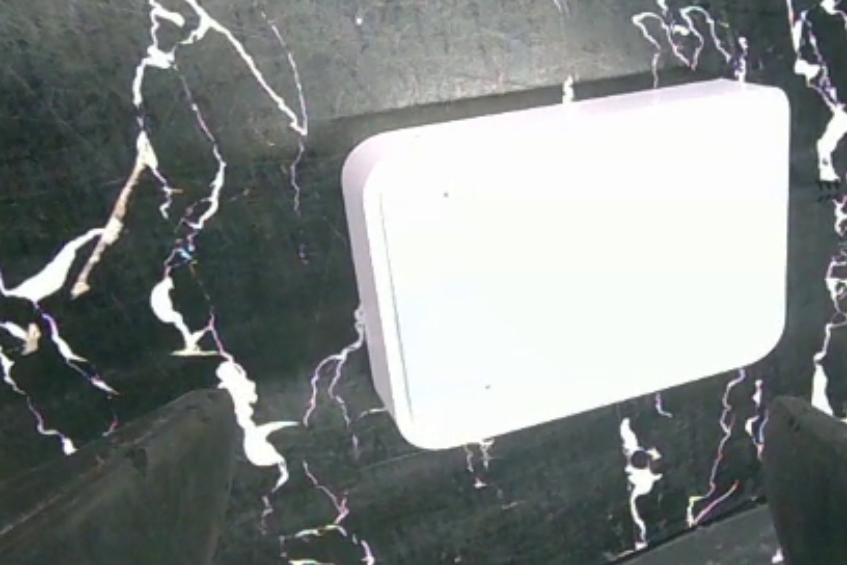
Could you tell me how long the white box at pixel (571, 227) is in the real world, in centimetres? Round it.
My estimate is 10 cm.
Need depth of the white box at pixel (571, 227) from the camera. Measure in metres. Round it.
About 0.20 m from the camera.
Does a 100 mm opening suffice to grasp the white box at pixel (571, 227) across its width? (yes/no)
Yes.
